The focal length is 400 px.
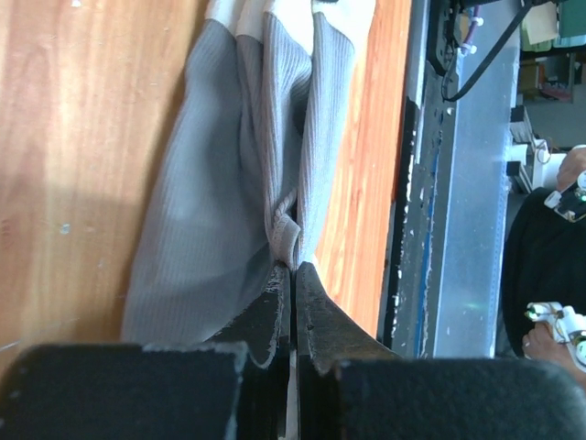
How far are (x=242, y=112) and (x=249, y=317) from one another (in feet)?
0.337

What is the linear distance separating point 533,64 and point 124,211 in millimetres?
6353

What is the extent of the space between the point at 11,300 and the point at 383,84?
0.896 feet

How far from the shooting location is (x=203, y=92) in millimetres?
158

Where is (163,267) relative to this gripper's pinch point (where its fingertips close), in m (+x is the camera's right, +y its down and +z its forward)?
(-0.049, -0.001, 0.000)

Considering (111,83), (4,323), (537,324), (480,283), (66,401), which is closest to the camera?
(66,401)

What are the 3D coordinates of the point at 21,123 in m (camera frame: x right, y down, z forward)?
(-0.077, -0.027, 0.112)

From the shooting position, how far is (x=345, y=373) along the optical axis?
0.116ft

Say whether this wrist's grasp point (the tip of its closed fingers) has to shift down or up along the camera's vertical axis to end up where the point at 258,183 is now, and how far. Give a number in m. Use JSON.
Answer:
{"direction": "up", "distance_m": 0.034}

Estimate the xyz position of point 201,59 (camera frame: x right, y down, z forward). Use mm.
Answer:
(-36, -64, 158)

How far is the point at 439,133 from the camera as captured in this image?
41.3 centimetres

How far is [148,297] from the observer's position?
0.146 m

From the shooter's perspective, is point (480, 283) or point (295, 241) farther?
point (480, 283)

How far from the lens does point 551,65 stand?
5165 mm

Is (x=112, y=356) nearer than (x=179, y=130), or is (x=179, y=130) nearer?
(x=112, y=356)

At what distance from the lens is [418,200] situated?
1.267 ft

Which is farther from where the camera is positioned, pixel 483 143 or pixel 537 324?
pixel 537 324

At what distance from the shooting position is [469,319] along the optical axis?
581 millimetres

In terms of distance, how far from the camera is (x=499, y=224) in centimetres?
75.4

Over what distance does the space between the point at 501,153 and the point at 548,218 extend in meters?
0.267

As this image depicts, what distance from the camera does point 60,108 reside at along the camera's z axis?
120 mm

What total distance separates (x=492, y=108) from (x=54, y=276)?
67.4cm

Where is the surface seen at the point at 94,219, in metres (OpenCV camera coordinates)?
(-0.065, 0.000, 0.130)

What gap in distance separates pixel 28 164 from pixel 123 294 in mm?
52

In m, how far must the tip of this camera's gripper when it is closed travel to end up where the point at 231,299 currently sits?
0.040

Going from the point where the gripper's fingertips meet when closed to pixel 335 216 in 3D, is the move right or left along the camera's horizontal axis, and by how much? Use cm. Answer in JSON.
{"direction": "right", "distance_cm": 2.7}

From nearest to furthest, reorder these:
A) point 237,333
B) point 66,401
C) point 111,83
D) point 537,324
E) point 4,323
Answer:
point 66,401 → point 237,333 → point 4,323 → point 111,83 → point 537,324
